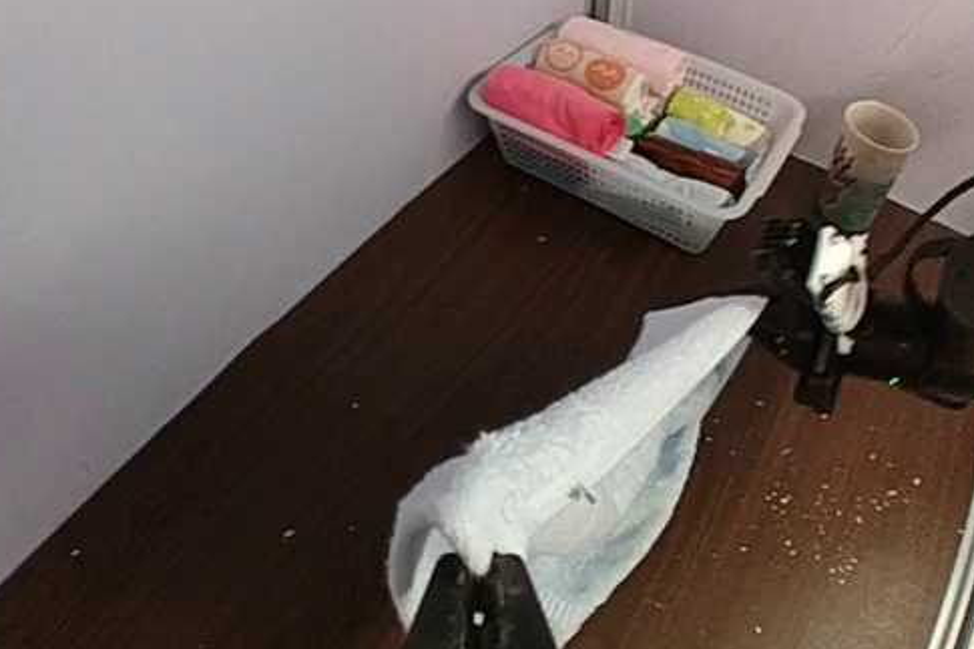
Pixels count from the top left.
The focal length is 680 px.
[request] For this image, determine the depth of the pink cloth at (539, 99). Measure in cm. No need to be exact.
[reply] 73 centimetres
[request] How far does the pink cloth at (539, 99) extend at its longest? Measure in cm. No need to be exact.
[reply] 16 centimetres
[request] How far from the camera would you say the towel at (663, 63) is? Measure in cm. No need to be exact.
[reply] 79 centimetres
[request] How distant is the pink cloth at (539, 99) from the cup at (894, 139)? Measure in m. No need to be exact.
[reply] 0.43 metres
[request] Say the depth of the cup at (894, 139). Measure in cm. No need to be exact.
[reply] 69 centimetres
